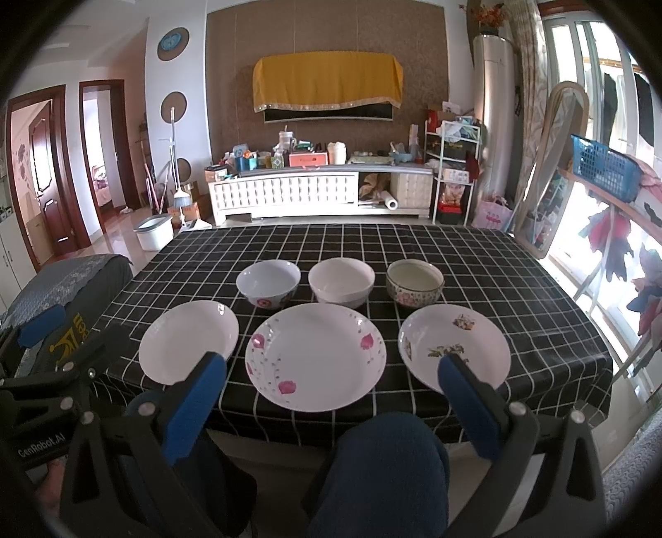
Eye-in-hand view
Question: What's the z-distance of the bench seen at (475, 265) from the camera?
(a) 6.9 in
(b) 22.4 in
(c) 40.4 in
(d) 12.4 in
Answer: (b) 22.4 in

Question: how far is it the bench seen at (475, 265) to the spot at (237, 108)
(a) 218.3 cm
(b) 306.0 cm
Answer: (a) 218.3 cm

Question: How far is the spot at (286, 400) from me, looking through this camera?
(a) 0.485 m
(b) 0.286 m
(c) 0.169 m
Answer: (b) 0.286 m

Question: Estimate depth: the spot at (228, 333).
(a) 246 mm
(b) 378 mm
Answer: (b) 378 mm

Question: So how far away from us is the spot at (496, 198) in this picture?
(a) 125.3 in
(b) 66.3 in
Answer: (b) 66.3 in

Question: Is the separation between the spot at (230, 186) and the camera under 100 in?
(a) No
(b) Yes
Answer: (b) Yes

